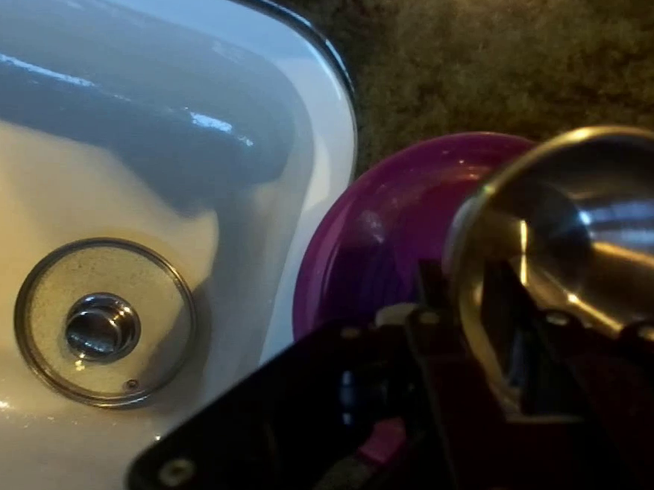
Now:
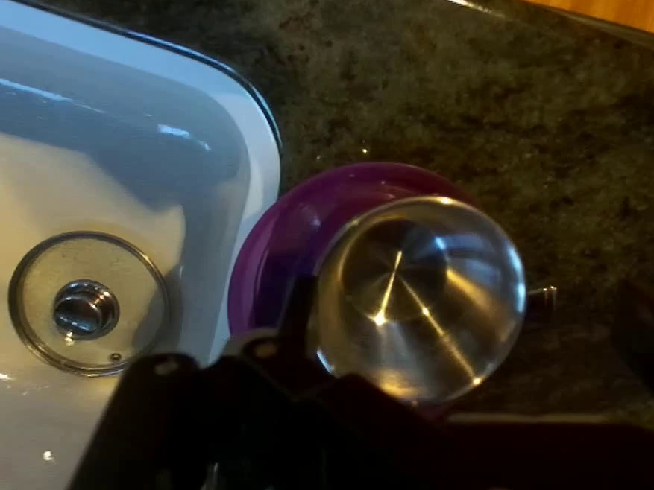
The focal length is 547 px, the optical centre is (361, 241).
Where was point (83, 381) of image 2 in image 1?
[94, 412]
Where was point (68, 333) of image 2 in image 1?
[81, 355]
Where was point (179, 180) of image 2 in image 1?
[213, 182]
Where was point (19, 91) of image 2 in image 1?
[40, 79]
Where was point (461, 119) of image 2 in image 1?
[574, 89]
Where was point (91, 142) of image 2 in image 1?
[117, 138]
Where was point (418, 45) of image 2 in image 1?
out of view
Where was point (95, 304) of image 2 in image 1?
[114, 320]
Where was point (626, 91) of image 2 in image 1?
out of view
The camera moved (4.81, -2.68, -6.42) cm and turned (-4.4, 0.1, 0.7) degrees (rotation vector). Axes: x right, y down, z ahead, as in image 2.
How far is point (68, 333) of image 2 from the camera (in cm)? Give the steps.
In image 1: (81, 355)
Lens distortion: small
With the camera's turn undone = (81, 355) rotated by (4.4, -0.1, -0.7) degrees = (85, 315)
Disparity in y = 315 − 333 = -18 px
Pixels from centre = 315 − 241 = 74 px
Depth = (focal length × move down − pixels from centre × move ahead) / disparity = (547 × (-2.68) − 74 × (-6.42)) / (-18) = (-1465.96 − (-475.08)) / (-18) = -990.88 / (-18) = 55.0 cm
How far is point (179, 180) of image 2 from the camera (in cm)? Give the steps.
In image 1: (213, 182)
Lens distortion: small
With the camera's turn undone = (213, 182) rotated by (4.4, -0.1, -0.7) degrees = (209, 141)
Disparity in y = 141 − 180 = -39 px
Pixels from centre = 141 − 241 = -100 px
Depth = (focal length × move down − pixels from centre × move ahead) / disparity = (547 × (-2.68) − (-100) × (-6.42)) / (-39) = (-1465.96 − 642) / (-39) = -2107.96 / (-39) = 54.1 cm
